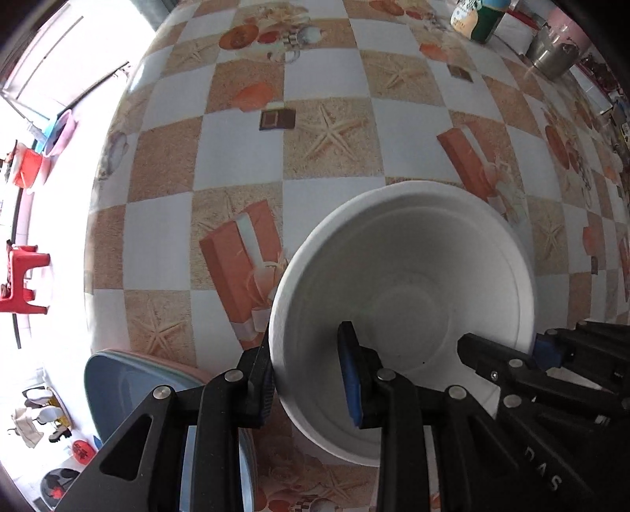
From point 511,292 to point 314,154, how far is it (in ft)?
0.466

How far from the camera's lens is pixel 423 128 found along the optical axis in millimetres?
136

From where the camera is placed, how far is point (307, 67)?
0.467 ft

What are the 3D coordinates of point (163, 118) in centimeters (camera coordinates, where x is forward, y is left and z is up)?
(14.7, 12.2, 12.5)

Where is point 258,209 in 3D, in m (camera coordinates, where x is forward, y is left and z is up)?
(0.144, 0.031, 0.036)

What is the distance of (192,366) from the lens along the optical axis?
0.481 feet

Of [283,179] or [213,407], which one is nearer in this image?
[213,407]

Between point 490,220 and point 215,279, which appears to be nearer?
point 490,220

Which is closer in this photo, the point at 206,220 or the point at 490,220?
the point at 490,220

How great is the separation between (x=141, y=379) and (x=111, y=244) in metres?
0.113

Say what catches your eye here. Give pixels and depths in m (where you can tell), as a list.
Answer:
- blue plate [130, 386]
- metal pot [551, 53]
- white foam bowl [405, 268]: 0.132 m

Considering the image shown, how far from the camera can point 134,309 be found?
0.151m

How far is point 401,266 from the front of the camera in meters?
0.131

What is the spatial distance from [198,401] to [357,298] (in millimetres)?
97

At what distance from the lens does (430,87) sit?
0.444 feet

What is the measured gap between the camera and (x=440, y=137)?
0.445 feet

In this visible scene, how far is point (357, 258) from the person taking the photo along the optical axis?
0.392 ft

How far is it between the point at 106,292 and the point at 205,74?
8.25 inches
